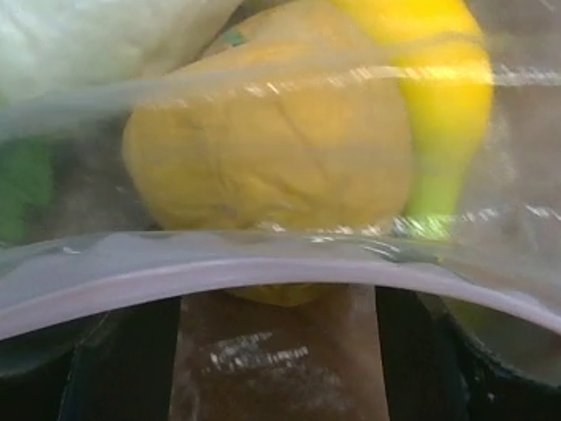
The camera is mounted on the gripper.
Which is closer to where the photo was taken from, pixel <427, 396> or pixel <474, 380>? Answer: pixel <474, 380>
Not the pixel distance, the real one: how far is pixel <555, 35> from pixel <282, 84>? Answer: 98 mm
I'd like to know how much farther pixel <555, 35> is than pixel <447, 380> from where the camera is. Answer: 91 mm
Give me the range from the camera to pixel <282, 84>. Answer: 117 mm
